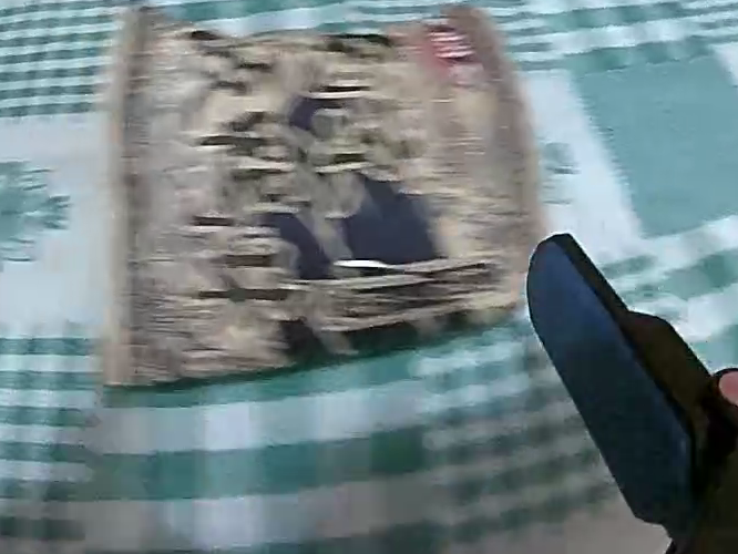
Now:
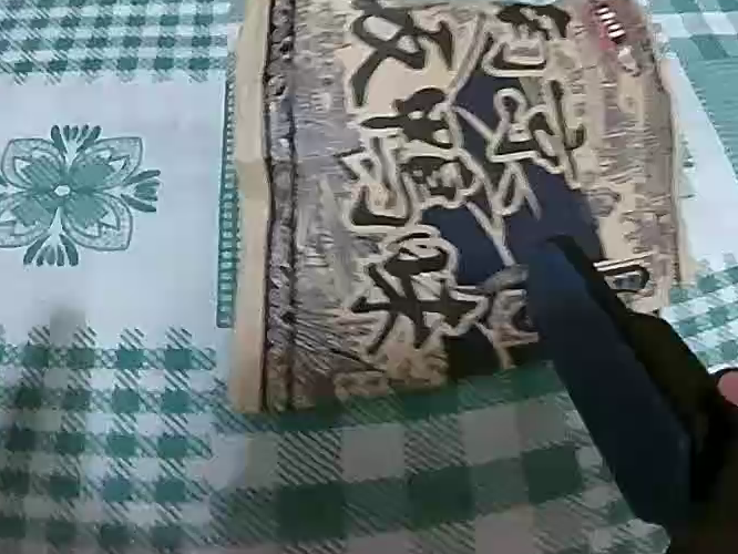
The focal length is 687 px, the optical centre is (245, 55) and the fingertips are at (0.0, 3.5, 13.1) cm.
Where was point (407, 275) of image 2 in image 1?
[239, 268]
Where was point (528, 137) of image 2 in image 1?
[357, 150]
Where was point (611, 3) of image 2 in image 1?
[455, 26]
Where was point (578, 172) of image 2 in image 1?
[407, 179]
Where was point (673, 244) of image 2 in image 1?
[526, 242]
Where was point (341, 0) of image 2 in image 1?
[180, 44]
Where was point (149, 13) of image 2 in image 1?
[70, 66]
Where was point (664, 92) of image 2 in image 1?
[516, 103]
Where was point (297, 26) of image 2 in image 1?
[145, 67]
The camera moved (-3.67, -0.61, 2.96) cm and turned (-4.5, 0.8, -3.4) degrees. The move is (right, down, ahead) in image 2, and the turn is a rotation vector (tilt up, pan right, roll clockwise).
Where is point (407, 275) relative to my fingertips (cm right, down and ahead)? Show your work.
Same point in image 1: (239, 268)
Lens distortion: significant, but it mostly cancels in the depth
Without the rotation = (239, 268) rotated by (4.5, -0.8, 3.4) degrees = (219, 209)
Disparity in x = 219 - 407 = -188 px
Pixels from centre = 219 - 245 = -26 px
Depth = (focal length * move right - pixels from centre * move ahead) / disparity = (687 * (-3.67) - (-26) * 2.96) / (-188) = (-2521.29 - (-76.96)) / (-188) = -2444.33 / (-188) = 13.0 cm
Right of the camera ~ 3.3 cm
Down from the camera ~ 4.4 cm
From the fingertips = (right, down, depth) - fingertips = (3.3, 4.4, 13.0) - (0.0, 3.5, 13.1) = (3.3, 0.9, -0.1) cm
Would closing now pinch that exact spot? maybe
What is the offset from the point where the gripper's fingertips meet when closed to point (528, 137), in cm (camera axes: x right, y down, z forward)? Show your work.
Same point in image 1: (357, 150)
Lens distortion: too large to triangulate
Depth by eye ~ 13.7 cm
Right of the camera ~ 6.0 cm
Down from the camera ~ 1.8 cm
From the fingertips = (right, down, depth) - fingertips = (6.0, 1.8, 13.7) - (0.0, 3.5, 13.1) = (6.0, -1.7, 0.6) cm
Would closing now pinch that exact spot? no
